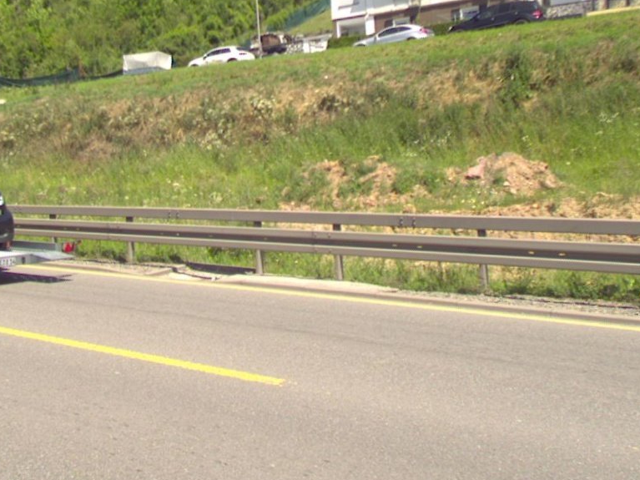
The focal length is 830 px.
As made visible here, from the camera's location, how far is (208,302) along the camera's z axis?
32.0 feet

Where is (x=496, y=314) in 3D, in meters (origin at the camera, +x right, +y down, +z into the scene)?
(1.76, 0.72, 9.03)

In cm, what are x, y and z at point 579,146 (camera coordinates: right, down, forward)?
(761, -275, 2609)

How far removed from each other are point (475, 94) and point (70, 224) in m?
21.0

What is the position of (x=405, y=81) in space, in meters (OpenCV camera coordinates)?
(3.45, -6.36, 34.82)

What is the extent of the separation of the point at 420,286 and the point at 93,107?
112 ft

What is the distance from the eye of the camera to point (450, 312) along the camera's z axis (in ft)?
29.7

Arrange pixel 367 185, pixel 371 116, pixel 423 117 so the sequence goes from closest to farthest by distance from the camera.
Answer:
pixel 367 185, pixel 423 117, pixel 371 116

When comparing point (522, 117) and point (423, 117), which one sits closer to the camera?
point (522, 117)

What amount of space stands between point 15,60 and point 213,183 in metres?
50.5

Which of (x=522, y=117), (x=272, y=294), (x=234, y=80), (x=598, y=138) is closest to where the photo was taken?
(x=272, y=294)

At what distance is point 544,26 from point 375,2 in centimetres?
2398

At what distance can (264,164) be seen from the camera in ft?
105

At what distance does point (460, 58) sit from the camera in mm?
34667

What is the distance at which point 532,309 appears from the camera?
9.02 m

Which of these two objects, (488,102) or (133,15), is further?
(133,15)

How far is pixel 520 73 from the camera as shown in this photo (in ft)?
101

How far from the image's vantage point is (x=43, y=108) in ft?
139

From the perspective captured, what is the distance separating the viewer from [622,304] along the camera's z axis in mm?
9358

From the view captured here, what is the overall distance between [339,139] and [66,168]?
13.2m

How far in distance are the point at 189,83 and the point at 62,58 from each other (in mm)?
32498

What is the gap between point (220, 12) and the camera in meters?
72.9

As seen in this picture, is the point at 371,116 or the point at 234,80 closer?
the point at 371,116
